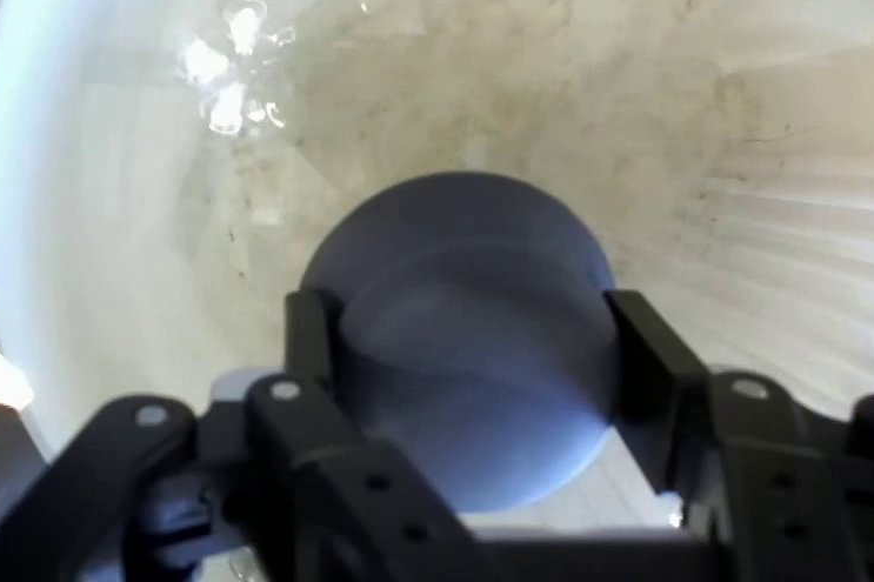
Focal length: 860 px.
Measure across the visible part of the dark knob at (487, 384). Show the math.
Real size ≈ 6.6 cm
Edges: (428, 176), (521, 505)
Apparent size = √((521 − 428)² + (505 − 176)²) = 342 px
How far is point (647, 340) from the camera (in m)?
0.146
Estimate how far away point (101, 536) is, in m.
0.094
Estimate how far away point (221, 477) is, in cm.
11.5
